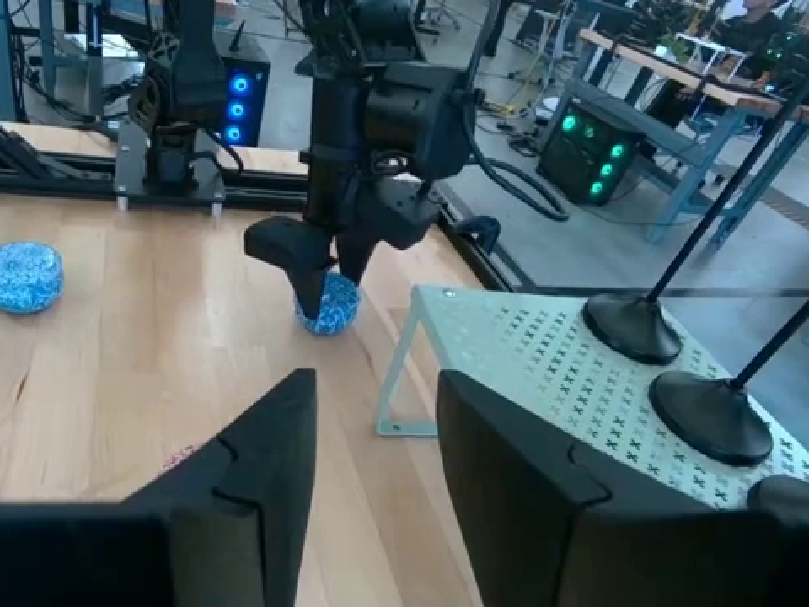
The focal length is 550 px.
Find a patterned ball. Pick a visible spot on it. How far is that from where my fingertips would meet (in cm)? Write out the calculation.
Where the fingertips would meet: at (384, 392), depth ≈ 10.9 cm
Patterned ball: at (339, 306), depth ≈ 50.7 cm
Ahead = object depth - fingertip depth = 50.7 - 10.9 = 39.8 cm
Right of the fingertips ≈ -0.3 cm
Down from the fingertips ≈ -1.2 cm
Straight-line distance = sqrt(ahead^2 + right^2 + down^2) = sqrt(39.8^2 + (-0.3)^2 + (-1.2)^2) = 39.8 cm
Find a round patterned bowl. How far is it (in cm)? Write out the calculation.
Location: (21, 267)
Edges: (21, 243), (21, 312)
Span in pixels = 312 - 243 = 69 px
Real span ≈ 6.0 cm
Distance from the camera = focal length * real span / span in pixels = 550 * 6.0 / 69 = 47.8 cm
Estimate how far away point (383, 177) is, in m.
0.45
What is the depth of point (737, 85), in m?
2.88
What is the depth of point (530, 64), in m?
4.97
